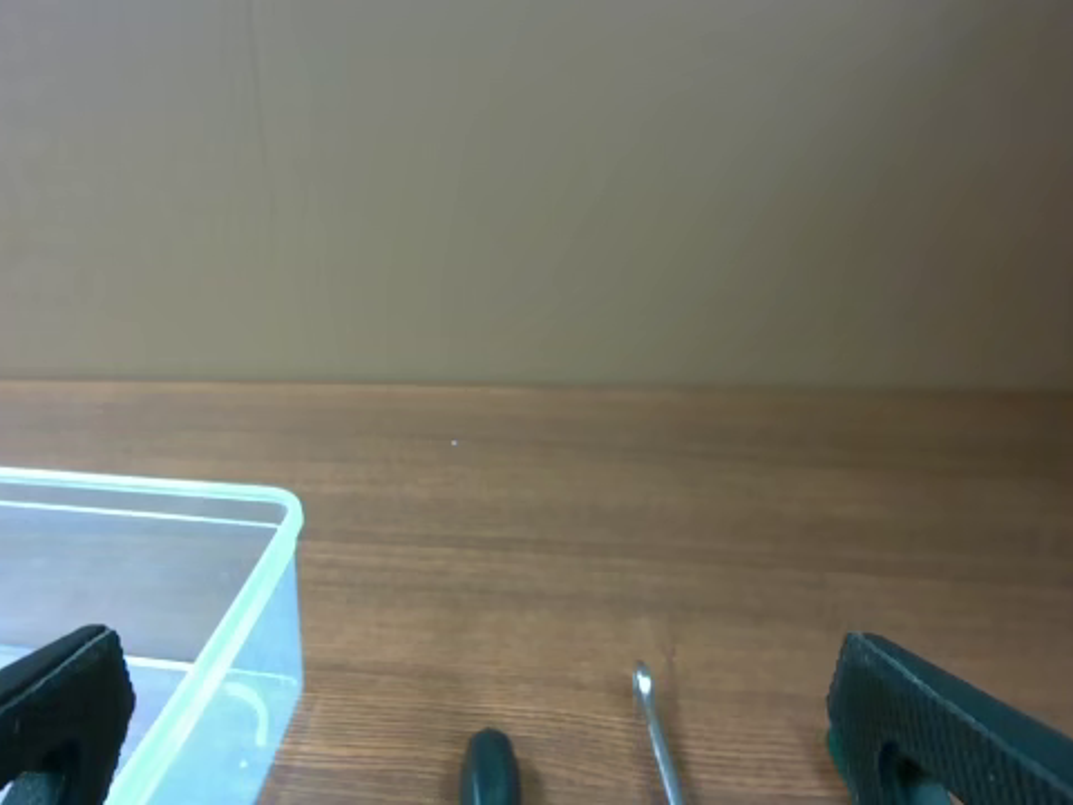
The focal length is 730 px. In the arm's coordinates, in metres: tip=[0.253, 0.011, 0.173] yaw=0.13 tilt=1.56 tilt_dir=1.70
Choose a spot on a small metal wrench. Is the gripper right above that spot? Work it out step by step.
Small metal wrench: at (667, 772)
Where the gripper would land: below the picture
Gap right in the picture ≈ 0.071 m
Gap up in the picture ≈ 0.129 m
Picture right, in the arm's axes = (cos(yaw), sin(yaw)) = (cos(0.13), sin(0.13)) = (0.992, 0.130)
Picture up, in the arm's axes = (-sin(yaw), cos(yaw)) = (-0.130, 0.992)
Move = gap right × picture right + gap up × picture up = 0.071 × (0.992, 0.130) + 0.129 × (-0.130, 0.992) = (0.054, 0.137) m
New position = tip + move = (0.253, 0.011) + (0.054, 0.137) = (0.307, 0.148) m
Length of the move = √(0.054² + 0.137²) = 0.147 m
Lined up (within 0.02 m)? 0.147 ≥ 0.02, so no
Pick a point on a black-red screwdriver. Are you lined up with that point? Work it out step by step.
Black-red screwdriver: at (490, 768)
Where the gripper would land: below the picture
Gap right in the picture ≈ 0.000 m
Gap up in the picture ≈ 0.125 m
Picture right, in the arm's axes = (cos(yaw), sin(yaw)) = (cos(0.13), sin(0.13)) = (0.992, 0.130)
Picture up, in the arm's axes = (-sin(yaw), cos(yaw)) = (-0.130, 0.992)
Move = gap right × picture right + gap up × picture up = 0.000 × (0.992, 0.130) + 0.125 × (-0.130, 0.992) = (-0.016, 0.124) m
New position = tip + move = (0.253, 0.011) + (-0.016, 0.124) = (0.237, 0.135) m
Length of the move = √((-0.016)² + 0.124²) = 0.125 m
Lined up (within 0.02 m)? 0.125 ≥ 0.02, so no
